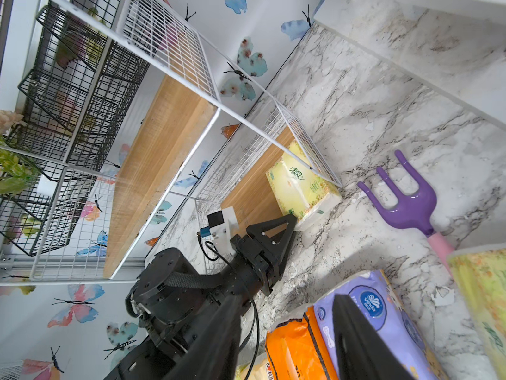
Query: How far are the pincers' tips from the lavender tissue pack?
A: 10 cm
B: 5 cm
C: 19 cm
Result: C
